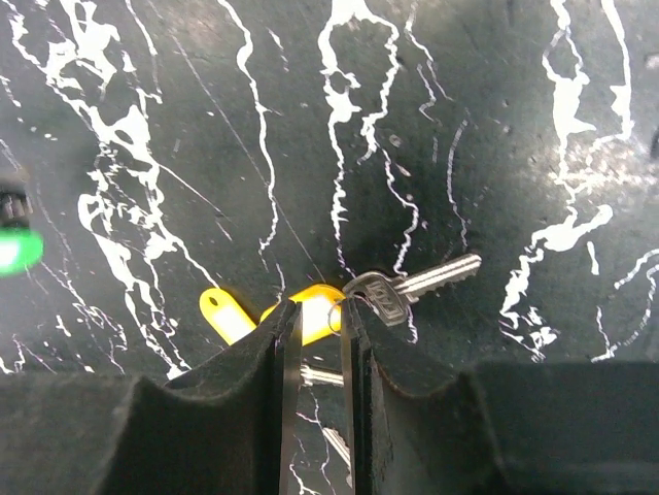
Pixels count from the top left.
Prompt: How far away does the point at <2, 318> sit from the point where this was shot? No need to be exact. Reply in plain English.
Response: The point at <2, 318> lies at roughly 26 centimeters from the camera.

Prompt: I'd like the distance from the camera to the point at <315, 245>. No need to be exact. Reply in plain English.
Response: Along the camera's viewing axis, the point at <315, 245> is 16 centimeters out.

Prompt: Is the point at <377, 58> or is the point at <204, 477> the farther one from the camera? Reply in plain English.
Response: Comparing how far the point at <377, 58> and the point at <204, 477> are from the camera, the farther is the point at <377, 58>.

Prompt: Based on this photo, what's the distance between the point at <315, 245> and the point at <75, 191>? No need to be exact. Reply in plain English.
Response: The vector from the point at <315, 245> to the point at <75, 191> has a length of 12 centimeters.

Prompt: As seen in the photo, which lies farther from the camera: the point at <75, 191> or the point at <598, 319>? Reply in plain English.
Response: Given the point at <75, 191> and the point at <598, 319>, the farther one from the lens is the point at <75, 191>.

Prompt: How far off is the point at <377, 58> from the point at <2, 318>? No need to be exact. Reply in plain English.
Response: The distance separating the point at <2, 318> and the point at <377, 58> is roughly 29 centimeters.

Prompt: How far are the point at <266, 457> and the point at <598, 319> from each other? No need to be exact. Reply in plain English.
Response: Straight-line distance, the point at <266, 457> to the point at <598, 319>: 12 centimeters.

